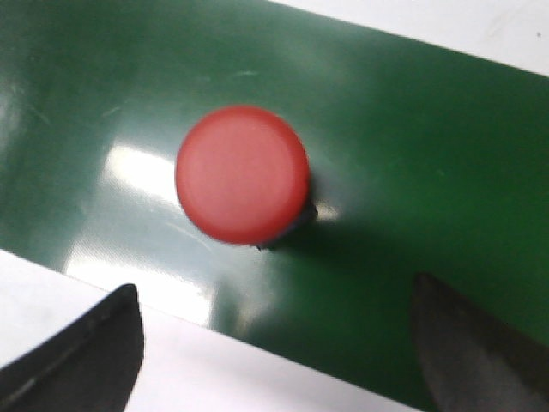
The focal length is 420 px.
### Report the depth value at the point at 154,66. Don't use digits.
Eight inches.

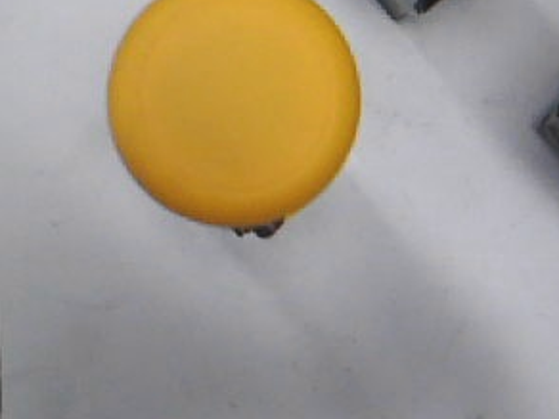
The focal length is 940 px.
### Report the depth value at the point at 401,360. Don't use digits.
Eight inches.

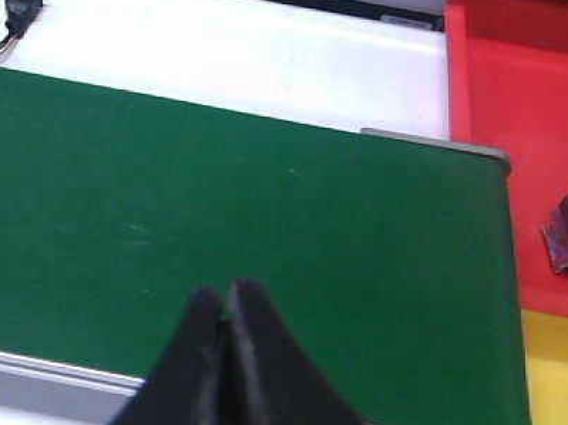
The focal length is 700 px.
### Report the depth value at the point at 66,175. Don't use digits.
Thirteen inches.

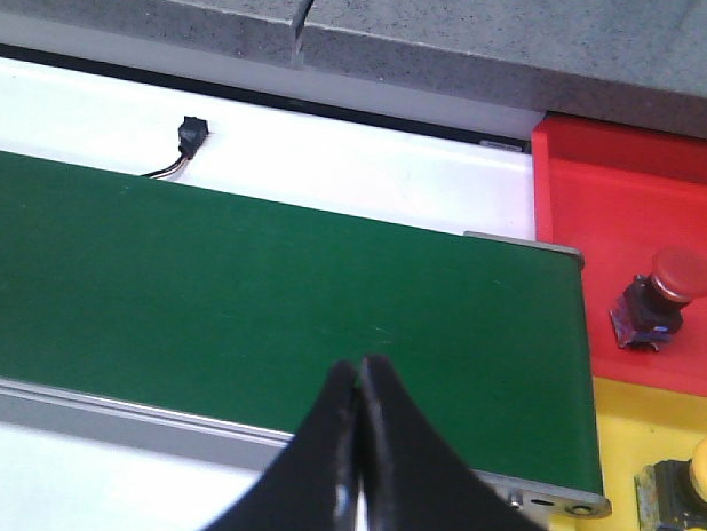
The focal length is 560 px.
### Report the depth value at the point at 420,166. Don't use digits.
Twenty inches.

